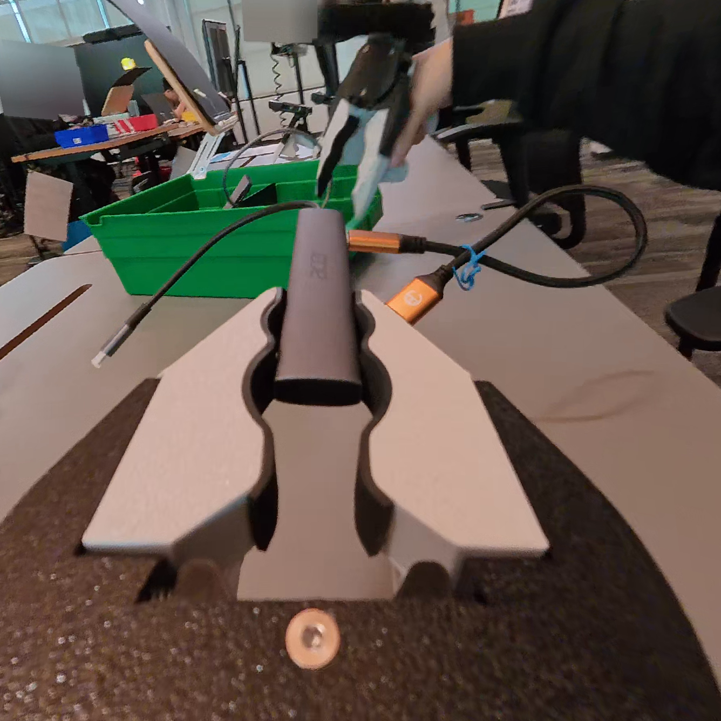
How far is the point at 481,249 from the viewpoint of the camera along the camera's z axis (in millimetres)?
191

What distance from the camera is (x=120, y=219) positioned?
0.431 metres

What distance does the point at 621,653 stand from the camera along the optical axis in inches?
2.28

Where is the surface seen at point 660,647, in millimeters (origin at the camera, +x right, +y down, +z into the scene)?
(36, 34, 59)

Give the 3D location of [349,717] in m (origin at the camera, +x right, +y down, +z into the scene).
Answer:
(-0.002, 0.036, 0.046)

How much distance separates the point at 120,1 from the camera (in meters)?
0.887

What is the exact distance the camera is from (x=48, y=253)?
127.74 inches

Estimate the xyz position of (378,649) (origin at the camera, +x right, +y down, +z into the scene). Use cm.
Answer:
(0.1, 3.2, 5.1)

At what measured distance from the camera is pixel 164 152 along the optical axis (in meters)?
4.117

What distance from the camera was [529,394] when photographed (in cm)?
29.3

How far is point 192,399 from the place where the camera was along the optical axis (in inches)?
3.44

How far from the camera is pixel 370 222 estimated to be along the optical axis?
1.673 ft
